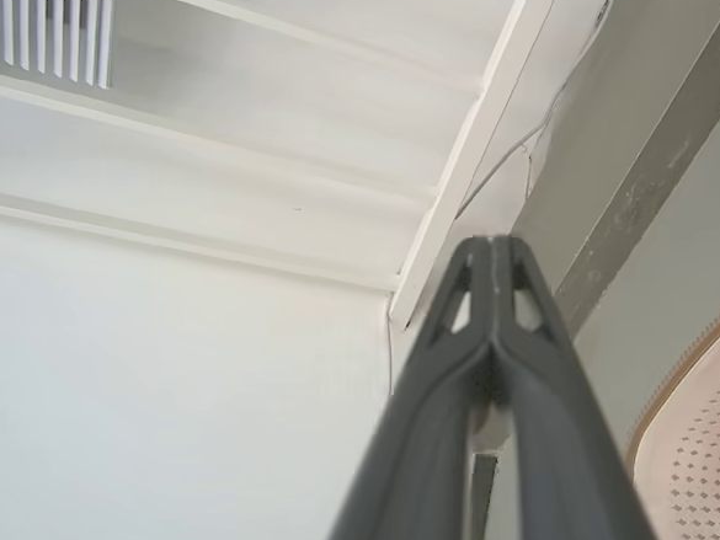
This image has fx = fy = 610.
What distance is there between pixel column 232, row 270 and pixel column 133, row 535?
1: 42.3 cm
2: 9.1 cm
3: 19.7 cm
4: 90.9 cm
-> 1
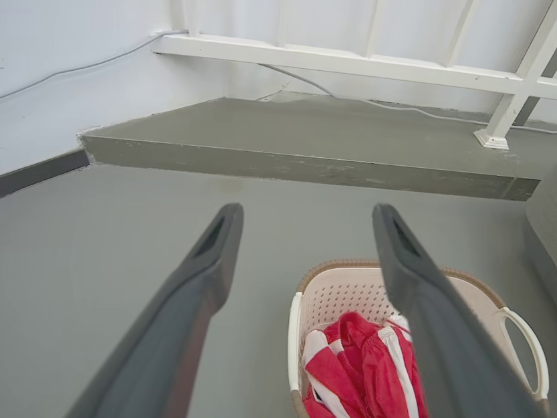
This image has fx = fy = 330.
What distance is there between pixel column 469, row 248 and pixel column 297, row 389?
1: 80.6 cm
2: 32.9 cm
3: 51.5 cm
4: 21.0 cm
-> 3
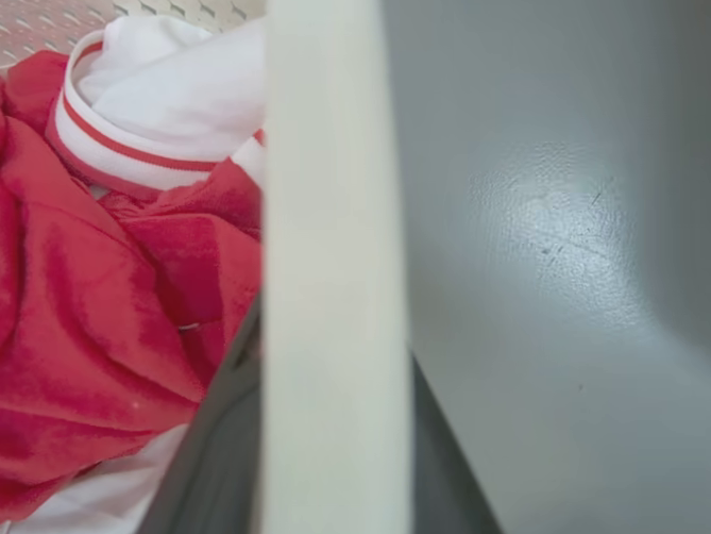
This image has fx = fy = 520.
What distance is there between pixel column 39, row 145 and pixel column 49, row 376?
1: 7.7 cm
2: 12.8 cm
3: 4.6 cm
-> 1
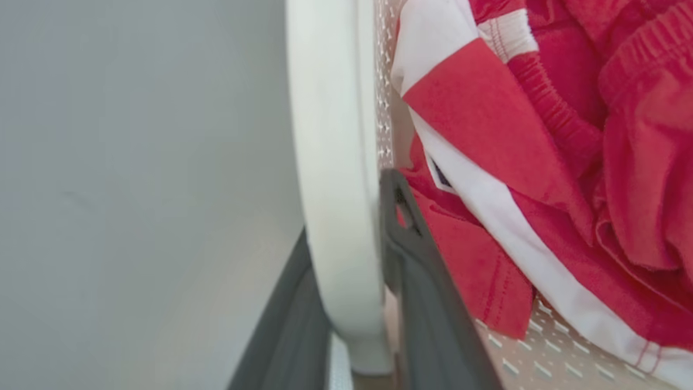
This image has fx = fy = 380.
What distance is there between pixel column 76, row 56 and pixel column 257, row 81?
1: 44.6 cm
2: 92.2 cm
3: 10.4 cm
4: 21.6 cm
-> 3
